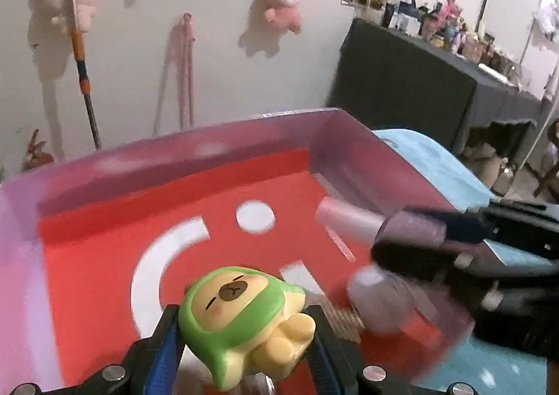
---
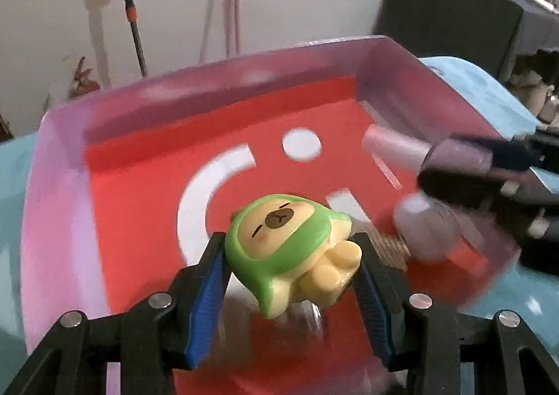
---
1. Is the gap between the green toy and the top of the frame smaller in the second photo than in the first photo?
yes
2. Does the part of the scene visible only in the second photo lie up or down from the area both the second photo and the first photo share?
down
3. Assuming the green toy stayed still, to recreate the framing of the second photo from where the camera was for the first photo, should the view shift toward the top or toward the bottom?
toward the bottom
